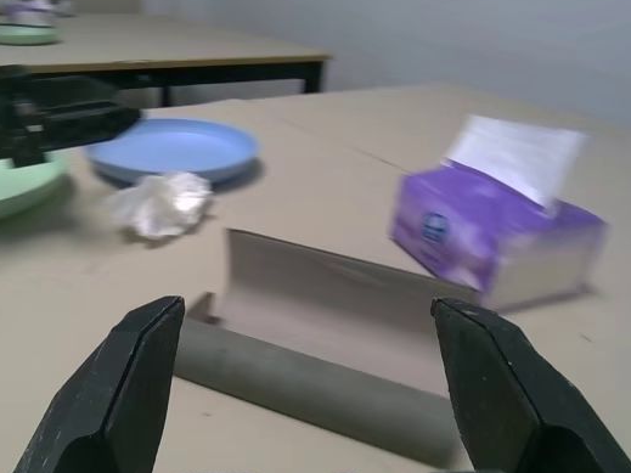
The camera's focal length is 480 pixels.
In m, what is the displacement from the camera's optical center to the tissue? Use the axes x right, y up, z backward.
[-0.073, 0.054, -0.397]
